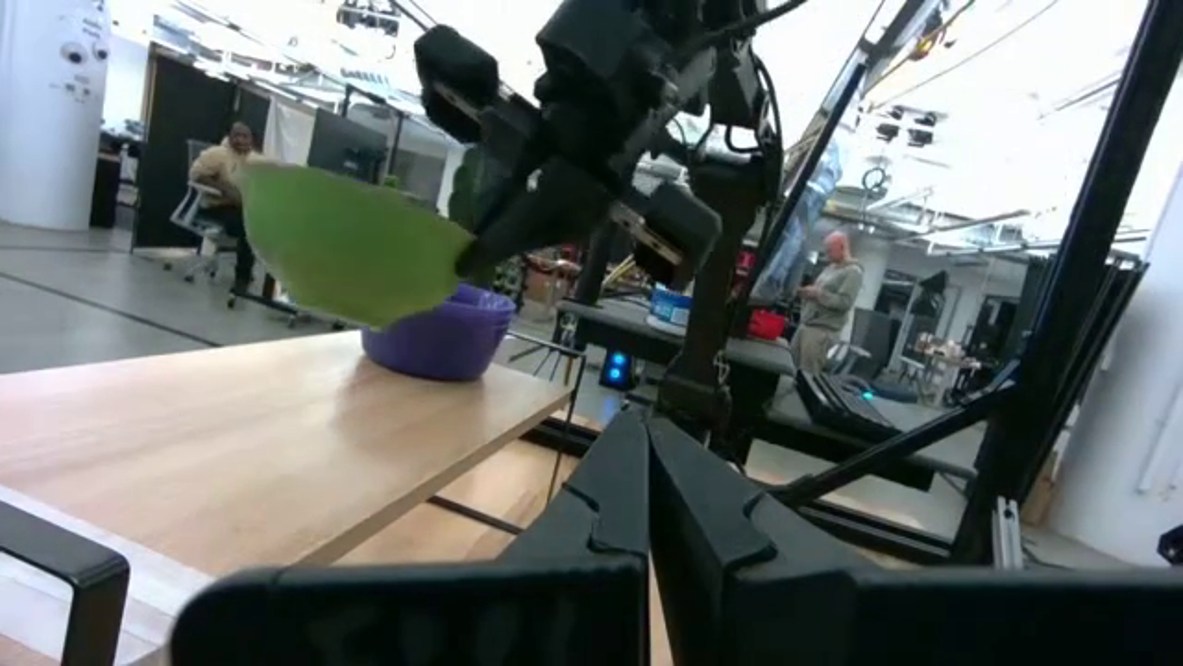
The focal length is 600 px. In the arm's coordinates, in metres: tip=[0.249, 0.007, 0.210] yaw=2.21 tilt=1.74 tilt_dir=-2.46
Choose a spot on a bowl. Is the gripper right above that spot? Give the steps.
Bowl: at (440, 345)
Going straight down, the gripper lands: below the picture
Error right in the picture ≈ -0.111 m
Error up in the picture ≈ 0.324 m
Picture right, in the arm's axes = (cos(yaw), sin(yaw)) = (cos(2.21), sin(2.21)) = (-0.597, 0.803)
Picture up, in the arm's axes = (-sin(yaw), cos(yaw)) = (-0.803, -0.597)
Move = error right × picture right + error up × picture up = -0.111 × (-0.597, 0.803) + 0.324 × (-0.803, -0.597) = (-0.194, -0.283) m
Target = tip + move = (0.249, 0.007) + (-0.194, -0.283) = (0.055, -0.276) m
Length of the move = √((-0.194)² + (-0.283)²) = 0.343 m
Lined up (within 0.02 m)? 0.343 ≥ 0.02, so no
